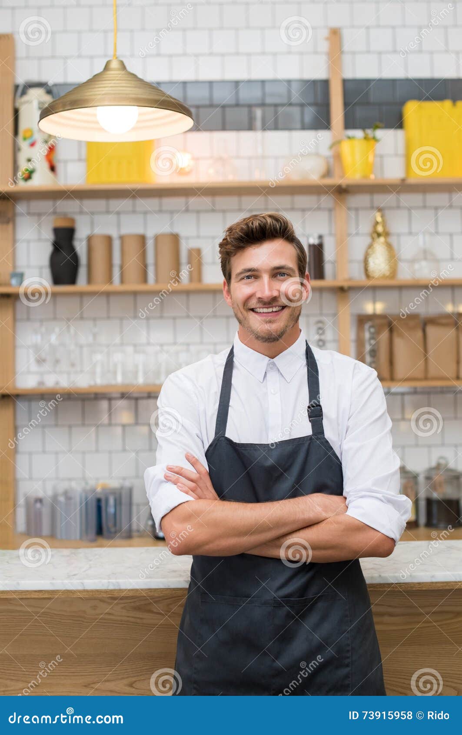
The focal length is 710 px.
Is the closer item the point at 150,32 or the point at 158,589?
the point at 158,589

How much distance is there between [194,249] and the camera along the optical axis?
3.79 metres

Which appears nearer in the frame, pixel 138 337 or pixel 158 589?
pixel 158 589

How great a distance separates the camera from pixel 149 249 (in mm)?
3850

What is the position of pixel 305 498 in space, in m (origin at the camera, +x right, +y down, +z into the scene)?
(0.17, 0.30, 1.60)

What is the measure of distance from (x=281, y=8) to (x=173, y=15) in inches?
23.2

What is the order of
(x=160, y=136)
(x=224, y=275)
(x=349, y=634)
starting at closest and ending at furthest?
1. (x=349, y=634)
2. (x=224, y=275)
3. (x=160, y=136)

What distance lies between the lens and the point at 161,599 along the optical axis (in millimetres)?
1842

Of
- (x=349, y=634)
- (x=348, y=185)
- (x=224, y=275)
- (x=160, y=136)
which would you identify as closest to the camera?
(x=349, y=634)

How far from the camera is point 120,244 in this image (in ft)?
12.6

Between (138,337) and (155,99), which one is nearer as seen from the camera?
(155,99)

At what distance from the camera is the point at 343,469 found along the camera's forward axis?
1.69 metres

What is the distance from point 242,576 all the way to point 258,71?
3085 millimetres

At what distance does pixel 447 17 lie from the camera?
12.8 ft

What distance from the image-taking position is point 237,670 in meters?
1.58

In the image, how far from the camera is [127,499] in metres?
3.65

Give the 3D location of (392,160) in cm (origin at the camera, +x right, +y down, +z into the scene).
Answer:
(89, -114, 390)

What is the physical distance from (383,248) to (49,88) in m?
1.95

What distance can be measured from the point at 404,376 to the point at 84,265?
1808mm

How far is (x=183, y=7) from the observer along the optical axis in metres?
3.87

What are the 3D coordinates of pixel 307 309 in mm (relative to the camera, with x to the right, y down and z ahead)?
(415, -315, 3863)

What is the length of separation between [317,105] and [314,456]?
276 cm

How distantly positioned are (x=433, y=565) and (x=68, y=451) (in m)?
2.46
